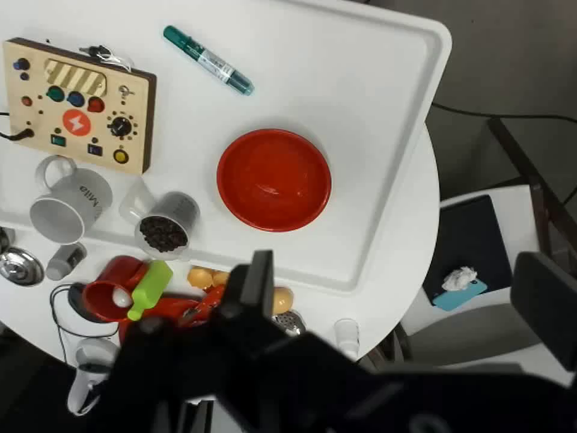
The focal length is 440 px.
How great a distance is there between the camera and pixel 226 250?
2.479 feet

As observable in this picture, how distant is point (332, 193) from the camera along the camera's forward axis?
0.68m

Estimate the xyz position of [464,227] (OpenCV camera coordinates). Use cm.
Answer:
(41.8, 2.5, 103.0)

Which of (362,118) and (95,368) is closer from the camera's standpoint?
(362,118)

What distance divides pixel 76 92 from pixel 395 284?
57.0 cm

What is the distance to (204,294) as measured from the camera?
81.6 cm

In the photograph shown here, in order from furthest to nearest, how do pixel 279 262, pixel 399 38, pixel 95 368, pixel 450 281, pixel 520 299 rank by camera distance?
pixel 450 281 > pixel 95 368 > pixel 279 262 > pixel 399 38 > pixel 520 299

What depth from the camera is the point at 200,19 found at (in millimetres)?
572

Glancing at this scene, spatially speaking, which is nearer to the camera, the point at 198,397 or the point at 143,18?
the point at 198,397

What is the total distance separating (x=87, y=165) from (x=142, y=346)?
673 millimetres

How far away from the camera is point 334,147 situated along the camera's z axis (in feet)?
2.09

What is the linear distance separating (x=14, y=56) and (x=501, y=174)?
4.660ft

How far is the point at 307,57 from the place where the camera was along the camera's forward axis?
57.9 cm

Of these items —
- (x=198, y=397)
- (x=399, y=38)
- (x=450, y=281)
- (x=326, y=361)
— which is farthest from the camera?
(x=450, y=281)

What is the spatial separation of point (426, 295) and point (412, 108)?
27.26 inches

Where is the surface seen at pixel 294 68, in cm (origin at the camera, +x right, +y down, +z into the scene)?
(0.9, -19.7, 58.9)

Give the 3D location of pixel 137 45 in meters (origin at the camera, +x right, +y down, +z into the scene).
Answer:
(-0.201, -0.228, 0.598)

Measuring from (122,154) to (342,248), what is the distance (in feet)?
1.20

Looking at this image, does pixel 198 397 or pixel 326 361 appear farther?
pixel 198 397

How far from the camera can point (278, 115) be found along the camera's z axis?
62.3 cm

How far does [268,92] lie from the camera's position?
23.98 inches

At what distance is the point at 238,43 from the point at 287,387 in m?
0.56

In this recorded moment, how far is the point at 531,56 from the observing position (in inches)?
51.05
